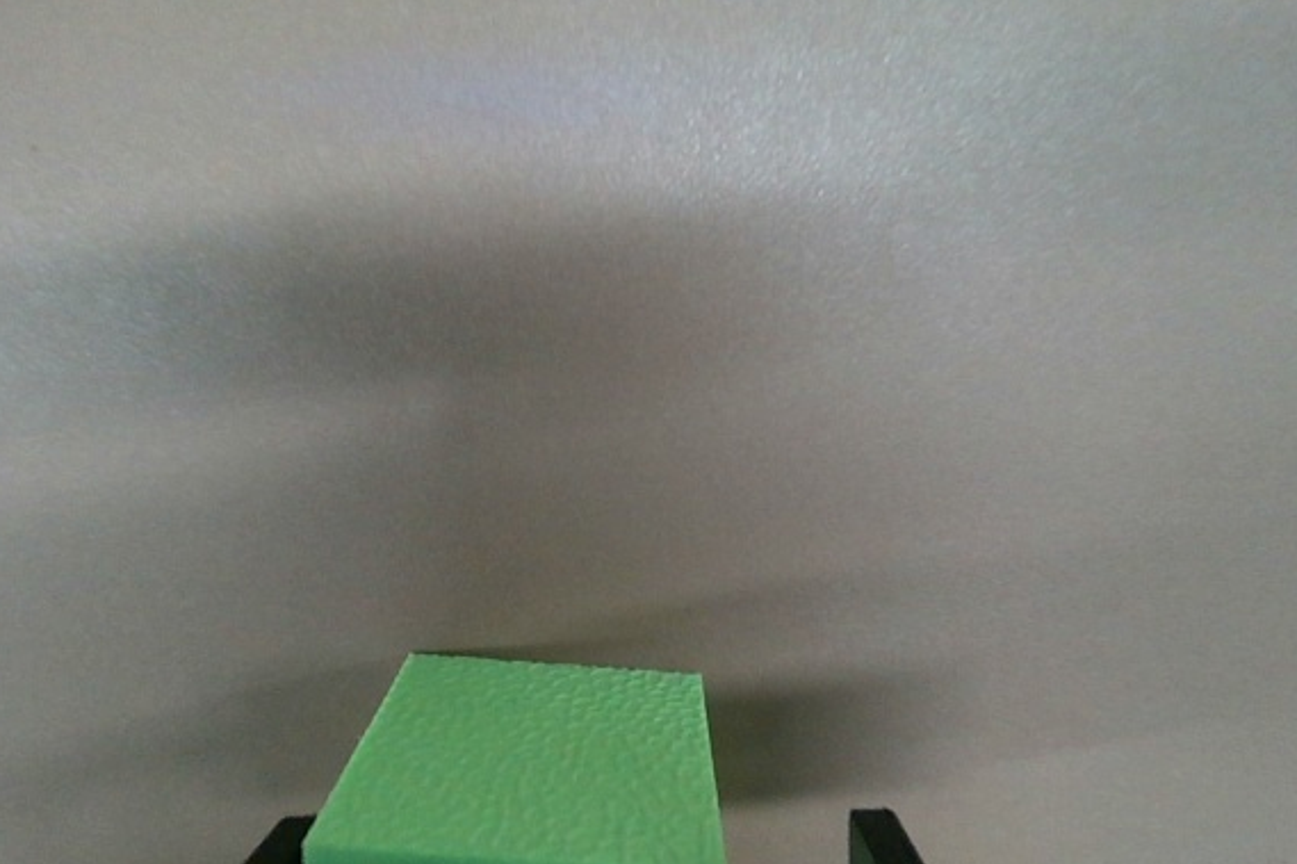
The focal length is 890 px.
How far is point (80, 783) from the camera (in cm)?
18.8
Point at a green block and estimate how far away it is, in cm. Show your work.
Pixel: (516, 862)
Endpoints: (304, 850), (721, 850)
Size in the image = 721 - 304 = 417 px
Actual size ≈ 5.9 cm
Depth = focal length · actual size / size in the image = 890 · 5.9 / 417 = 12.6 cm
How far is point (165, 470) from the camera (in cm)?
16.7
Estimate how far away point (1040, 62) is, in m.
0.14
